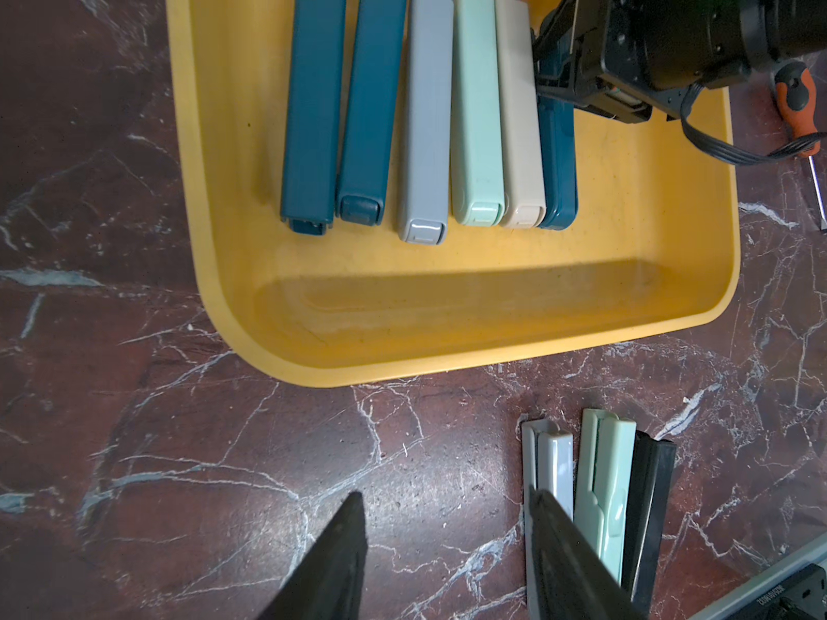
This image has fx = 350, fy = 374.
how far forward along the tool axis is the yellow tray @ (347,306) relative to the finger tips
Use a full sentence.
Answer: To be level with the yellow tray, the gripper must still advance 13.7cm.
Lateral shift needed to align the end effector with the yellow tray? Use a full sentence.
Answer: To line the gripper up with the yellow tray, it needs to move 6.4cm to the left.
